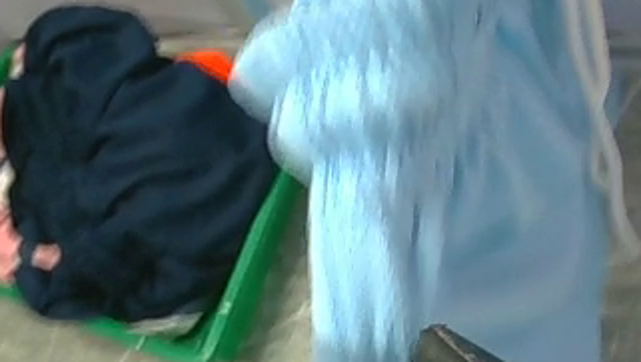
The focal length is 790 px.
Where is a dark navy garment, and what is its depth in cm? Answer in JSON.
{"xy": [144, 173], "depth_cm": 60.7}
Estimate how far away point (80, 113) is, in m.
0.648
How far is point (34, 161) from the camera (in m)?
0.699
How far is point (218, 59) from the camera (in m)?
0.659
